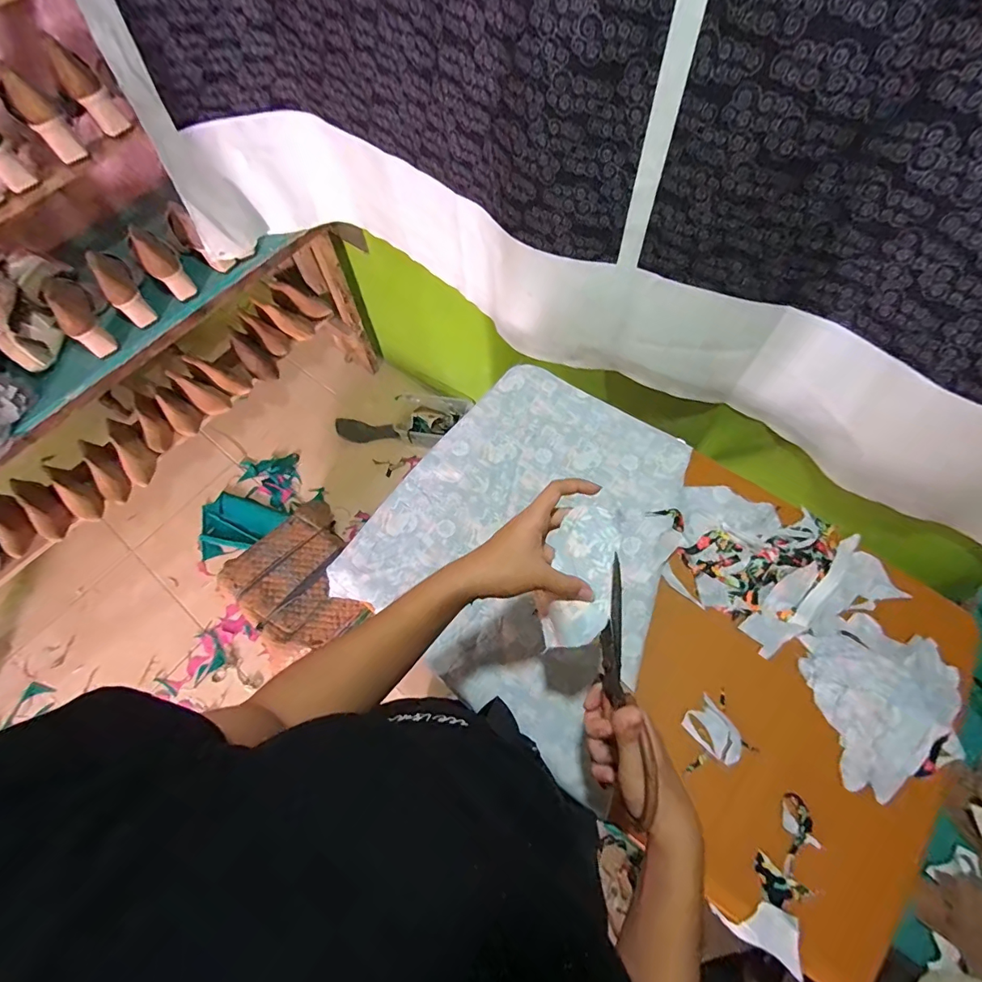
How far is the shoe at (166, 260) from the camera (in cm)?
99.4
